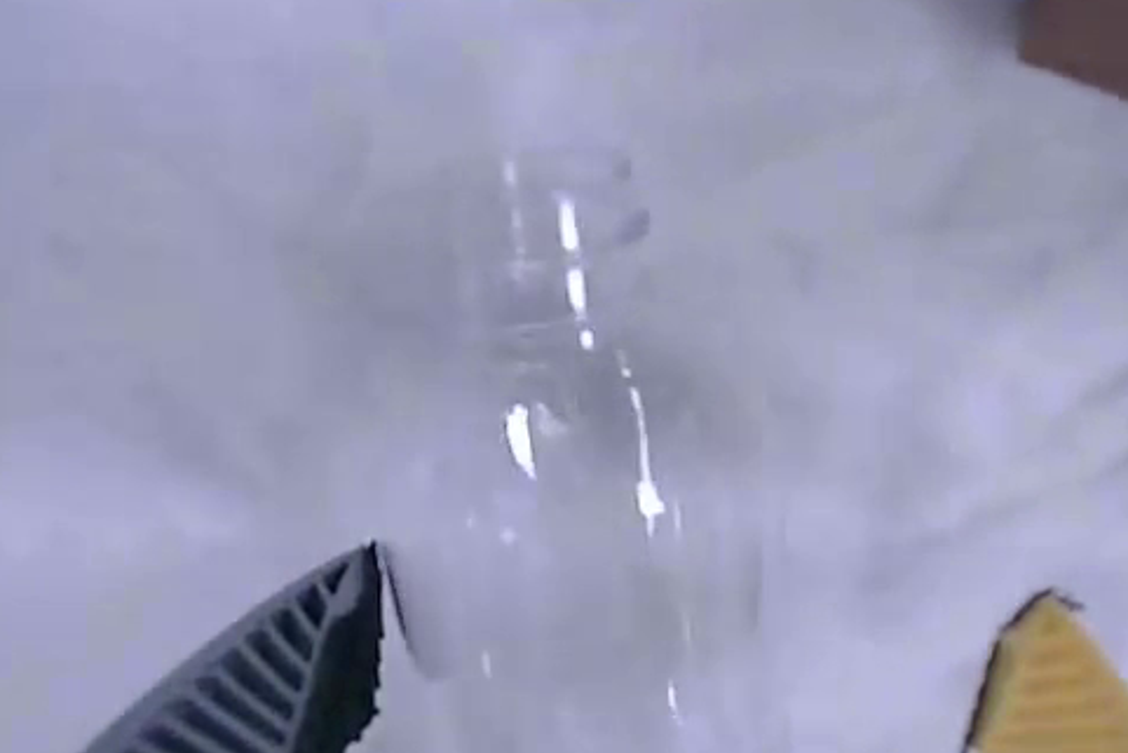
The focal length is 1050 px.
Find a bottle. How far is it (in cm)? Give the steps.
Position in the image: (580, 578)
Endpoints: (398, 593), (757, 553)
Span in pixels = sqrt((757 - 398)^2 + (593 - 553)^2) = 361 px
Physical span: about 4.9 cm
Distance = focal length * physical span / span in pixels = 1050 * 4.9 / 361 = 14.3 cm
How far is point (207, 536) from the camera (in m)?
0.142
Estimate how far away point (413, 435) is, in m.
0.136
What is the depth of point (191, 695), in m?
0.099
